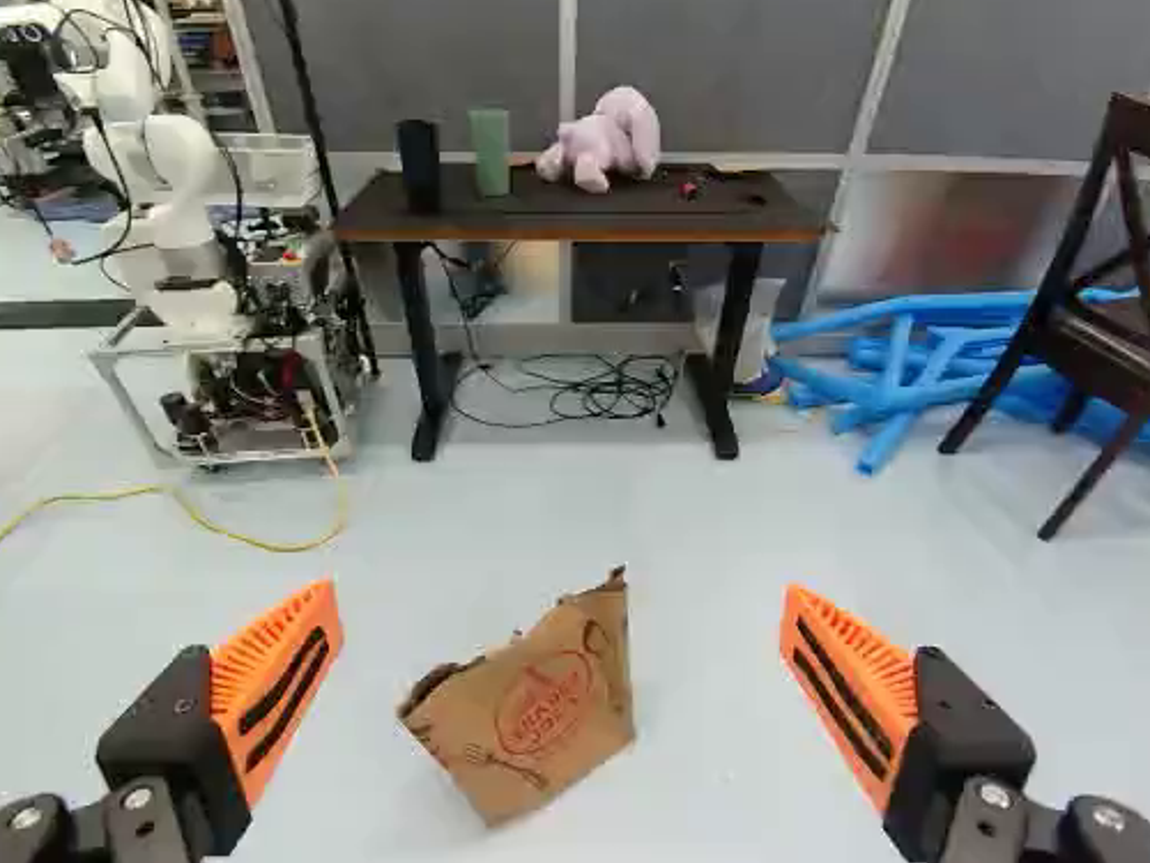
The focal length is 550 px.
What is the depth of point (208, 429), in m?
1.43
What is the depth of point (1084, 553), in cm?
130.3
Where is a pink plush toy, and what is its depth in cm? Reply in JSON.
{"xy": [606, 139], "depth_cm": 134.1}
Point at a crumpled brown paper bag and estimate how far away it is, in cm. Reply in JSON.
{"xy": [543, 709], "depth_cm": 84.8}
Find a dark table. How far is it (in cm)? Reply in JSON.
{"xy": [668, 201], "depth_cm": 131.7}
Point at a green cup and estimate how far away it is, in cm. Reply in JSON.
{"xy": [491, 148], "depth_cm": 125.7}
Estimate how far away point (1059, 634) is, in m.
1.14
